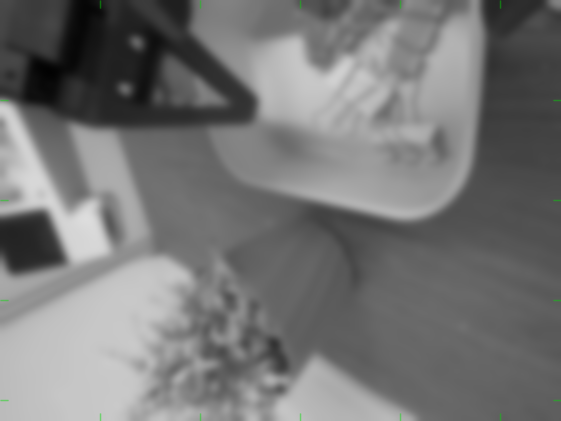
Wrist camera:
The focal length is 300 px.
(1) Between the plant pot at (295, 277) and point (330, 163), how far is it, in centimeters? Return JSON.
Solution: {"answer_cm": 10.4}
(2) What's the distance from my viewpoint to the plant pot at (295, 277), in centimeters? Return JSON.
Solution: {"answer_cm": 27.8}
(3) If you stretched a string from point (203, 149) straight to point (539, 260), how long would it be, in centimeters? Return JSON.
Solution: {"answer_cm": 42.8}
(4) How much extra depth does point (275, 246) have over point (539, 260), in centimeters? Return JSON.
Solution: {"answer_cm": 10.9}
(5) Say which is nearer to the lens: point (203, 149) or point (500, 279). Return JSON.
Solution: {"answer": "point (500, 279)"}
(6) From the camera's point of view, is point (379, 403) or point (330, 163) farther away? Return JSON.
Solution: {"answer": "point (379, 403)"}
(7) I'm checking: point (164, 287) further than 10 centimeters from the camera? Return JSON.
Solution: {"answer": true}
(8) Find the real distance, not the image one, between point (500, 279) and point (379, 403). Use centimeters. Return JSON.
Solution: {"answer_cm": 27.4}
